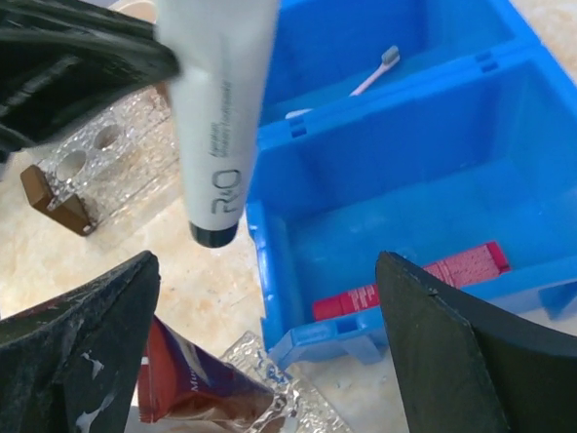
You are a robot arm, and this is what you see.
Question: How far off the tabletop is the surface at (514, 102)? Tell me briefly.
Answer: Relative to the tabletop, the height of the surface at (514, 102) is 78 millimetres.

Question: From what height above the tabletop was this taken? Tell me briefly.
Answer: The camera is 342 millimetres above the tabletop.

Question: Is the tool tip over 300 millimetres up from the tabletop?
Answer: Nope.

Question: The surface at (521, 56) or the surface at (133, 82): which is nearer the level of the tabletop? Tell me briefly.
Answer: The one that's lower is the surface at (521, 56).

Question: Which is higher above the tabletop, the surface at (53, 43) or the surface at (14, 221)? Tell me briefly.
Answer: Of the surface at (53, 43) and the surface at (14, 221), the surface at (53, 43) is higher.

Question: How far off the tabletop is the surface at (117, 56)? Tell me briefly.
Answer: The surface at (117, 56) is 261 millimetres above the tabletop.

